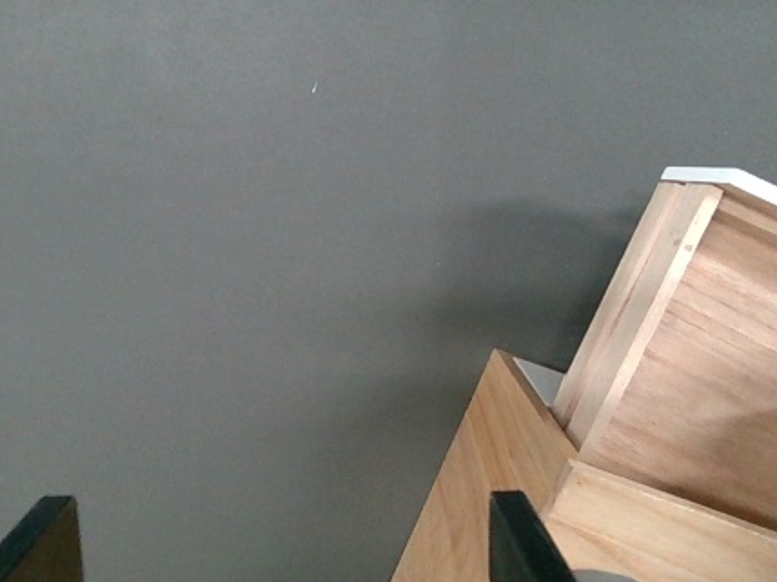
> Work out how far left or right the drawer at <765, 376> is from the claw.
Roughly 287 mm to the right for the drawer at <765, 376>.
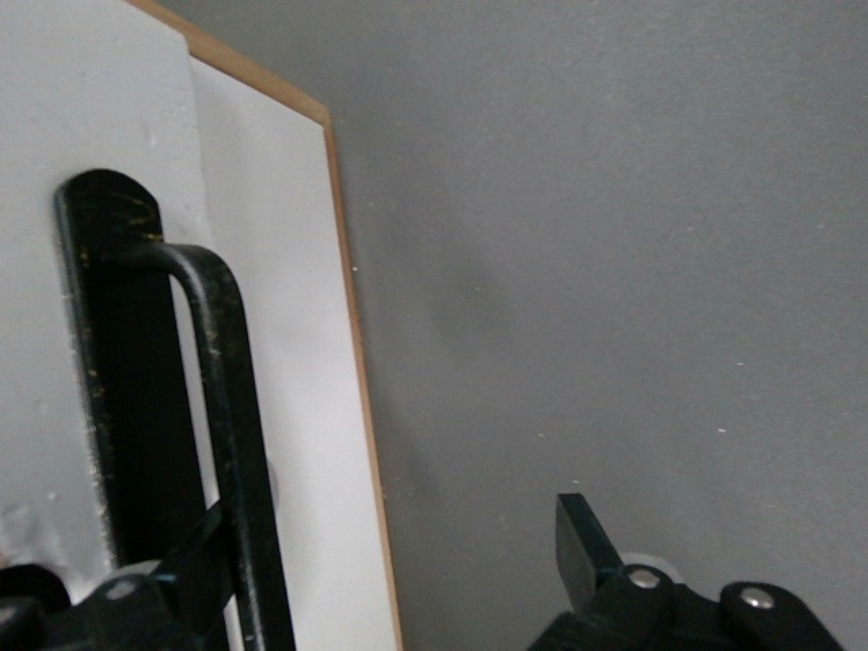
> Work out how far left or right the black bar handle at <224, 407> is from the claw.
Roughly 39 mm to the left for the black bar handle at <224, 407>.
